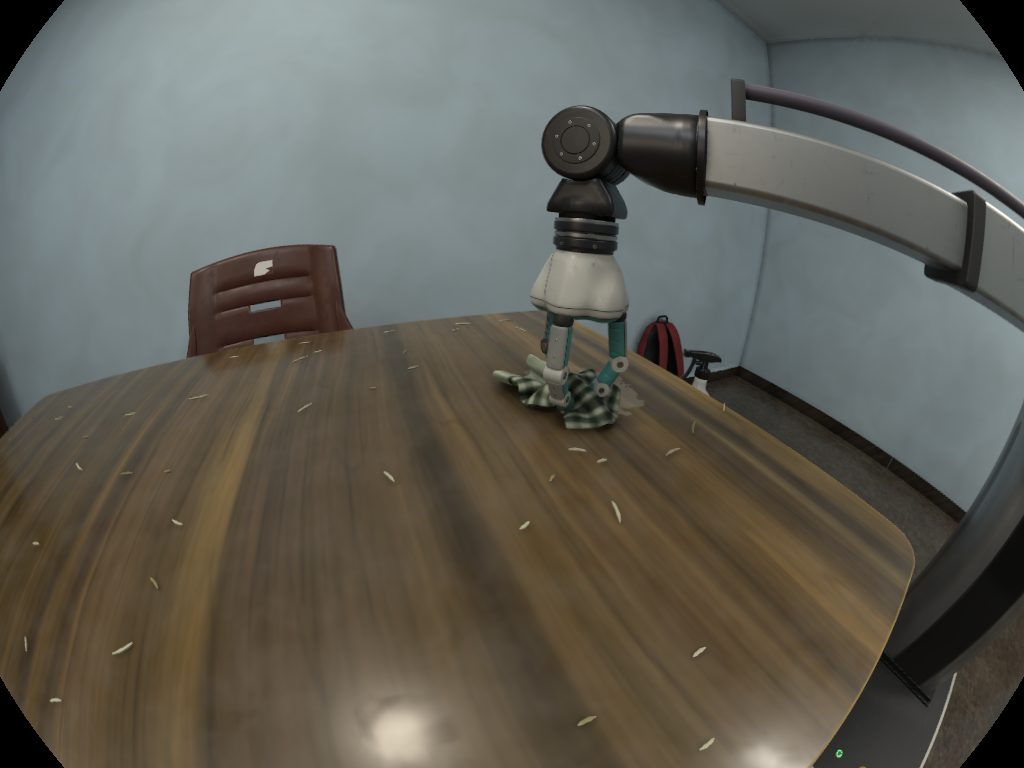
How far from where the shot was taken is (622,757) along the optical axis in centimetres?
9.0

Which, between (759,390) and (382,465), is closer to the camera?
(382,465)

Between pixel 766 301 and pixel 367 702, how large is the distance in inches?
109.37

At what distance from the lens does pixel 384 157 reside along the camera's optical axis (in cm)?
98.0

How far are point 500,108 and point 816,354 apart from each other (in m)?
2.296

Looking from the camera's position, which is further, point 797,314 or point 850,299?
point 797,314

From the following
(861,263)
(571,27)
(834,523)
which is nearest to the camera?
(834,523)

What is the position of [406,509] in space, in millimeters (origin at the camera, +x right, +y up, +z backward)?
(-76, -91, -238)

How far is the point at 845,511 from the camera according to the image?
0.211 meters

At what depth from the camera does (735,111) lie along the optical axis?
0.588 ft

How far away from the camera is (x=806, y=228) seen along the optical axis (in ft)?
5.215

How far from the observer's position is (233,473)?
24.5cm

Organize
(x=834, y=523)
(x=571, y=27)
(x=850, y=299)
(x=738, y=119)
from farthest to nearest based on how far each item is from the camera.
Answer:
(x=850, y=299) > (x=571, y=27) > (x=834, y=523) > (x=738, y=119)

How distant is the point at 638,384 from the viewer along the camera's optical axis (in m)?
0.438

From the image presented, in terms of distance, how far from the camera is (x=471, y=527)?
0.228 m

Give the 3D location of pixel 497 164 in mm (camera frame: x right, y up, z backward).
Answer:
(-53, 810, -1140)

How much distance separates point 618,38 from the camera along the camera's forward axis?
1.012 metres

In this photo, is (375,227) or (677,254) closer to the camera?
(375,227)

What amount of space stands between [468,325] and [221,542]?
0.524 metres

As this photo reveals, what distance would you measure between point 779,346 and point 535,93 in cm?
218.8

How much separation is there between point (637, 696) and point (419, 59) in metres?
1.526

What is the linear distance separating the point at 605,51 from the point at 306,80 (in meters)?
1.218

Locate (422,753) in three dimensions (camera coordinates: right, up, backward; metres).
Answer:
(-0.040, -0.164, -0.093)
